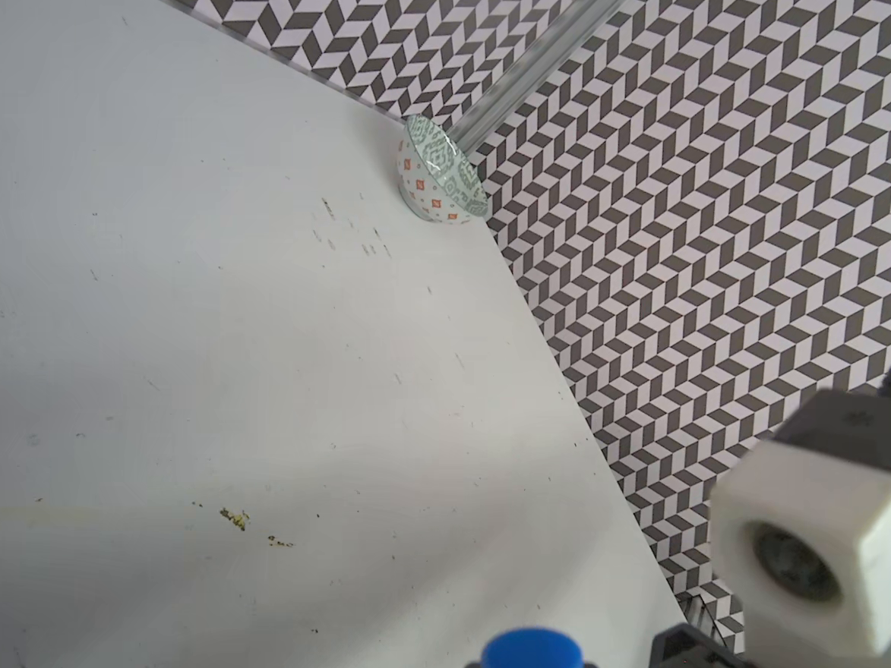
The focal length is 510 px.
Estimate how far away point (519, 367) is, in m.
0.63
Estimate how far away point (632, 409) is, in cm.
71.0
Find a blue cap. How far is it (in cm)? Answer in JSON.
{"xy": [532, 663], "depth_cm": 7.9}
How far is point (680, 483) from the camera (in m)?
0.69
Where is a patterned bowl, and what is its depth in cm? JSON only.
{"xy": [425, 185], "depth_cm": 51.3}
